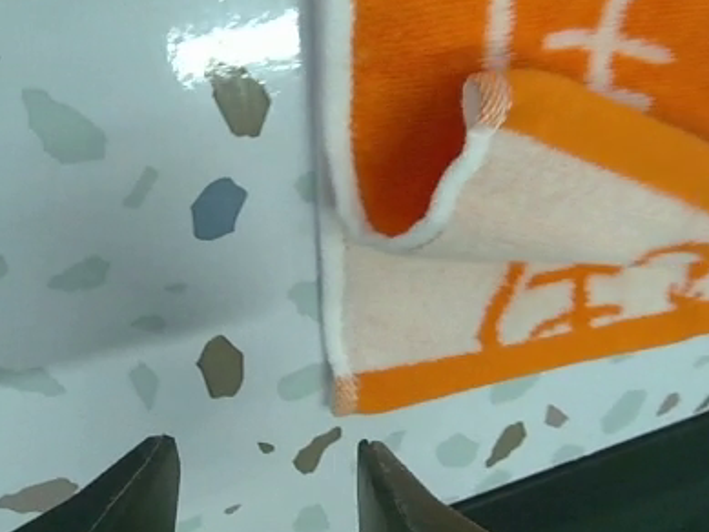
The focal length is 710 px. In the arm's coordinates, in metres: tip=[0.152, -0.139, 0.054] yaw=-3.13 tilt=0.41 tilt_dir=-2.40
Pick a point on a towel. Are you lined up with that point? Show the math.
Towel: at (596, 112)
Going straight down, the gripper lands at: (216, 336)
Error right in the image ≈ 0.087 m
Error up in the image ≈ 0.057 m
Image right, in the arm's axes = (cos(yaw), sin(yaw)) = (cos(-3.13), sin(-3.13)) = (-1.000, -0.012)
Image up, in the arm's axes = (-sin(yaw), cos(yaw)) = (0.012, -1.000)
Move = error right × image right + error up × image up = 0.087 × (-1.000, -0.012) + 0.057 × (0.012, -1.000) = (-0.086, -0.058) m
New position = tip + move = (0.152, -0.139) + (-0.086, -0.058) = (0.066, -0.197) m
Length of the move = √((-0.086)² + (-0.058)²) = 0.104 m
Lined up (within 0.02 m)? 0.104 ≥ 0.02, so no
